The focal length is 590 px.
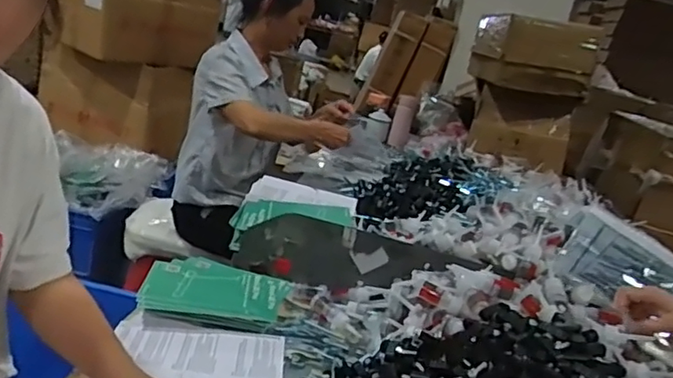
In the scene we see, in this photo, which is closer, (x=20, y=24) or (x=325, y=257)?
(x=20, y=24)

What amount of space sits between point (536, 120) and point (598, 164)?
11.84 inches

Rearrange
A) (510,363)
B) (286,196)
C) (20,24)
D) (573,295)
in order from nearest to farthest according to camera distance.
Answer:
(20,24) → (510,363) → (573,295) → (286,196)

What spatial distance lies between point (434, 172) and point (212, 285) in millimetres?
842

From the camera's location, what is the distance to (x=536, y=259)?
2.951ft

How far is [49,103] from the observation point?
2392 mm

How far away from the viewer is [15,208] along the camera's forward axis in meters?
0.72

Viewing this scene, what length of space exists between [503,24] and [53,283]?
5.465 feet

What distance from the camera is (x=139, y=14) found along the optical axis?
2.26 meters

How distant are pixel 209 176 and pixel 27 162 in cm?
82.4

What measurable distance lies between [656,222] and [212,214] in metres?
1.23

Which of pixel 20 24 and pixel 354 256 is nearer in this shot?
pixel 20 24

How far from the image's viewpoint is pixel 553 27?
1779 mm

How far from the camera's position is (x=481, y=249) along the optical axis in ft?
3.08

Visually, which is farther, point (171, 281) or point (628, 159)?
point (628, 159)

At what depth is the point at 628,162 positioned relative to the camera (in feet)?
5.95

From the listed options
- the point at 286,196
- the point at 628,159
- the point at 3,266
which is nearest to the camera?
the point at 3,266

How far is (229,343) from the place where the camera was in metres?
0.80

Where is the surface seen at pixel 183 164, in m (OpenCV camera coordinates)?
(-0.406, -0.066, 1.565)

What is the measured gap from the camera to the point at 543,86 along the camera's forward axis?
189.2cm

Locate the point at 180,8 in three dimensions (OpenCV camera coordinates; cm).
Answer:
(-63.7, -73.6, 239.1)

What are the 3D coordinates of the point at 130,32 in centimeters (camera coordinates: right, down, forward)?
(-78.5, -59.6, 223.9)

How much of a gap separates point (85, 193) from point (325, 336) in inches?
56.28
